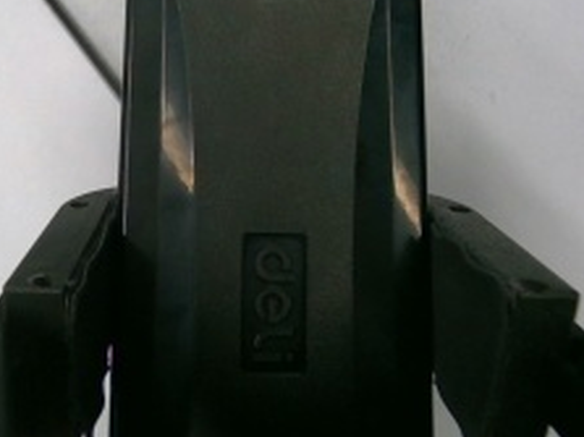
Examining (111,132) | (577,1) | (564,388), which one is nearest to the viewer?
(564,388)

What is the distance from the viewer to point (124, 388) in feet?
0.24

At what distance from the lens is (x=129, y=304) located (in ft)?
0.25

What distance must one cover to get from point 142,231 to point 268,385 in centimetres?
2.6

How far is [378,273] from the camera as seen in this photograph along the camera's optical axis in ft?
0.26

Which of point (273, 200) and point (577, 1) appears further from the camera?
point (577, 1)

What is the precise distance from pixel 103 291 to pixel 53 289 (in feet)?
0.04

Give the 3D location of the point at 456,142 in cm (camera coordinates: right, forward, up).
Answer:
(5.0, 18.4, 2.4)

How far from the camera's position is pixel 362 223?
8.0 cm

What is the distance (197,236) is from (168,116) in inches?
0.70

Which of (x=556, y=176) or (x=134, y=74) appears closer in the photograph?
(x=134, y=74)

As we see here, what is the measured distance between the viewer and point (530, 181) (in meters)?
0.18

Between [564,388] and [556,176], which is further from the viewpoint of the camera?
[556,176]

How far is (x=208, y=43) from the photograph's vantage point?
80 mm

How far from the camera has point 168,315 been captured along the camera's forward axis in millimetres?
74

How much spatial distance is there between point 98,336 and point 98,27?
0.15 m

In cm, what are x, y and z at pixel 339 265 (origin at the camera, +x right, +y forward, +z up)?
(0.6, 7.9, -0.6)

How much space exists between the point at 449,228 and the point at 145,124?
1.75 inches

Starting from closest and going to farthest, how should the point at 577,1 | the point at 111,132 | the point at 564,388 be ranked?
the point at 564,388 → the point at 111,132 → the point at 577,1

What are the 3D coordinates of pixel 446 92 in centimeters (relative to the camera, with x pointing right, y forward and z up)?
(4.8, 18.8, 4.0)

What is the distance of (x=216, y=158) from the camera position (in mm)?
78

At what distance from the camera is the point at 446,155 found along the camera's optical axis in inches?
7.19

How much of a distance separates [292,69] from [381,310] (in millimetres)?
35
